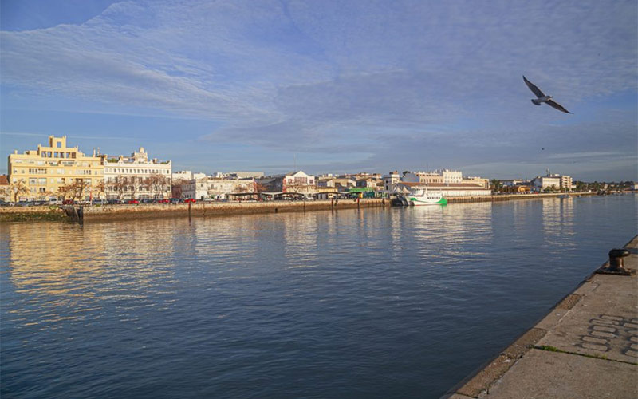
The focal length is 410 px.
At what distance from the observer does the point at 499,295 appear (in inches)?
520

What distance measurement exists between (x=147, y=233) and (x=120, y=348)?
97.9ft

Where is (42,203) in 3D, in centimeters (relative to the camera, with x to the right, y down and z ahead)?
(-4539, 59, 6738)

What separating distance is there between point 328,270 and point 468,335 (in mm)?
9031

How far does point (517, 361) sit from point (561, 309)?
3.32 m

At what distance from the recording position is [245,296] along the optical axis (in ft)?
45.1

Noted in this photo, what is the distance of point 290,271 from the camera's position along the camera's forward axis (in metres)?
18.2

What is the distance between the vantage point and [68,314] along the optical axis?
12.1m

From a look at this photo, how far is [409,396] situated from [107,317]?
29.5 ft

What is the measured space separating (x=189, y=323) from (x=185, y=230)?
31.0m

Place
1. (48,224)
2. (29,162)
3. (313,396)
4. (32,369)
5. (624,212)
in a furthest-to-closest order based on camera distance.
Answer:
(29,162) → (624,212) → (48,224) → (32,369) → (313,396)

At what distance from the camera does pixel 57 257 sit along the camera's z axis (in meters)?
23.0

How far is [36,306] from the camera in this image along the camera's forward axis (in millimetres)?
13031

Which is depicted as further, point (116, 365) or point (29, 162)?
point (29, 162)

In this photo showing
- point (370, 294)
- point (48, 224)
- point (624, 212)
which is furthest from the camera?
point (624, 212)

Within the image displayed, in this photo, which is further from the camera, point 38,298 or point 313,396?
point 38,298

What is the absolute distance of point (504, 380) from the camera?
550 centimetres

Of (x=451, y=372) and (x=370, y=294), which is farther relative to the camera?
(x=370, y=294)

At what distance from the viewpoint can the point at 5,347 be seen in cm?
958

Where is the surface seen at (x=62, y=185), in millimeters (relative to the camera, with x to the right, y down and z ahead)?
(-49181, -2677, 78688)

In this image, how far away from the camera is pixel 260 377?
25.7ft

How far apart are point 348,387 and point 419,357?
1949 millimetres

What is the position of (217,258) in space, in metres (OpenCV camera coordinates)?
(-5.52, 3.18, 22.28)
